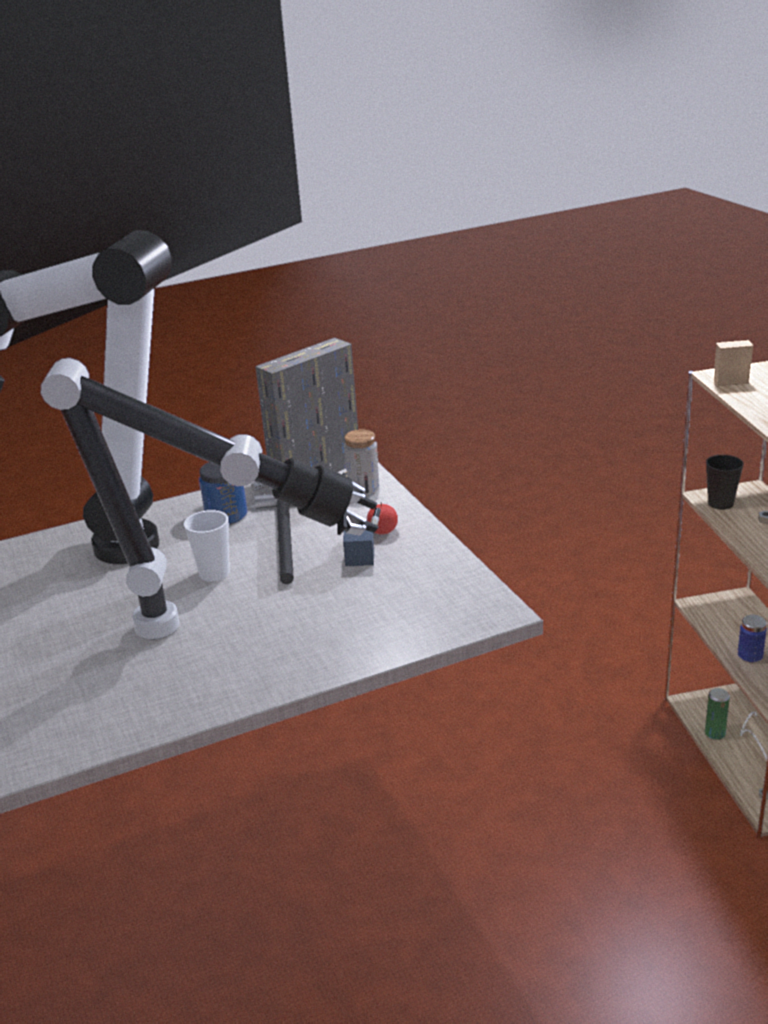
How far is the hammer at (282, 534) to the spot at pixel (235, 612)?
Between the hammer at (282, 534) and the spot at pixel (235, 612), the distance is 0.23 meters.
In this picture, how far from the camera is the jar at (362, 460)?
The distance between the lens and the jar at (362, 460) is 2.24 meters.
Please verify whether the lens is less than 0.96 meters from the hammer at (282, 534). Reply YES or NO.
NO
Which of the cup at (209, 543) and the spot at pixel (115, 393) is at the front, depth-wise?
Of the cup at (209, 543) and the spot at pixel (115, 393), the lower depth value goes to the spot at pixel (115, 393).
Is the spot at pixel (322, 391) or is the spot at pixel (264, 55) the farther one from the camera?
Between the spot at pixel (322, 391) and the spot at pixel (264, 55), the one lying at greater depth is the spot at pixel (264, 55).
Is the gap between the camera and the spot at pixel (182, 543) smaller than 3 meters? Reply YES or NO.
YES
